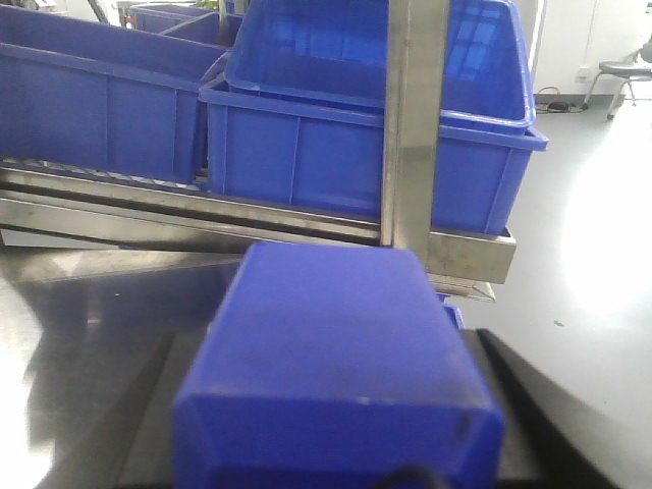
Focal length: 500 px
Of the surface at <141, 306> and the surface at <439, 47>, the surface at <141, 306> is lower.
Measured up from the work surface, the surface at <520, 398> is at 24.8 centimeters.
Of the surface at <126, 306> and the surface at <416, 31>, the surface at <126, 306> is lower.
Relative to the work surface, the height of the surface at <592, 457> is 25.5 centimeters.
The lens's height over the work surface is 31.1 centimeters.
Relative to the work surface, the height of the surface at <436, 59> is 25.3 centimeters.
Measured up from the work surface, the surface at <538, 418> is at 25.0 centimeters.
